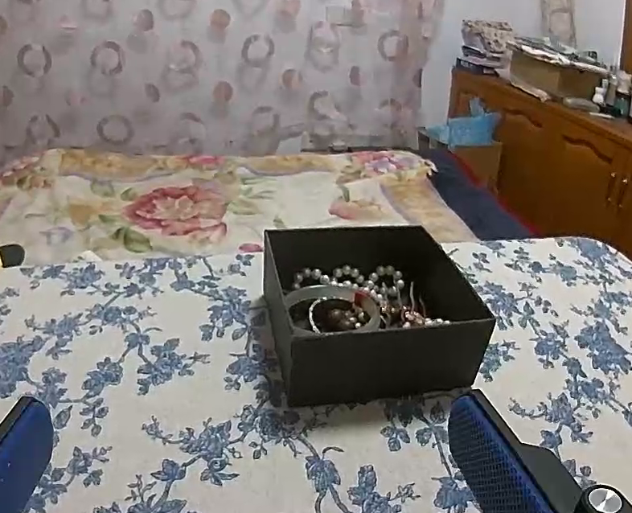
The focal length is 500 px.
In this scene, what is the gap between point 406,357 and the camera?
0.931ft

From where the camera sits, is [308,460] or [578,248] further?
[578,248]

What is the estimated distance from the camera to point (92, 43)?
1.773 m

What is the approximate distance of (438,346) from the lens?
28.6cm

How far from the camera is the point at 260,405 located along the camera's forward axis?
11.36 inches

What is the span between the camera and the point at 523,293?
1.376ft

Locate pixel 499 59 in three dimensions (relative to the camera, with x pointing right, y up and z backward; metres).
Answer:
(0.845, 0.873, -1.993)

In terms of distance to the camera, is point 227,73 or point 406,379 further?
point 227,73

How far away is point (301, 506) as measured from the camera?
0.229m

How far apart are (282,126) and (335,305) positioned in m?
1.939

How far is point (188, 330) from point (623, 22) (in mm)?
2166

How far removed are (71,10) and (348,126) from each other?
1.346 m

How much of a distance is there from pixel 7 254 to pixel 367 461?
63.3 cm

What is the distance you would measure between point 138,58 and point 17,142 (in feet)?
2.192

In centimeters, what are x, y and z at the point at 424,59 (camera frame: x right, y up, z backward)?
(53.0, 91.7, -215.9)

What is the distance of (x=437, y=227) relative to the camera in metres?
1.170

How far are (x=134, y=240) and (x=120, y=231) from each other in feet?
0.184

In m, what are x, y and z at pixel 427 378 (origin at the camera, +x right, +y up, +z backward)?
(0.071, -0.075, -0.299)

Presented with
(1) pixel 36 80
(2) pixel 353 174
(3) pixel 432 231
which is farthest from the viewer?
(1) pixel 36 80

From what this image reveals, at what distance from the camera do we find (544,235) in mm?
1769

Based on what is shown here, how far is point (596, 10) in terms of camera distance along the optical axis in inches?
68.36

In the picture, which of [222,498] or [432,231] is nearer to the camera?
[222,498]

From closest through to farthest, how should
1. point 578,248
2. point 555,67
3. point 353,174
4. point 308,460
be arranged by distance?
point 308,460 < point 578,248 < point 353,174 < point 555,67
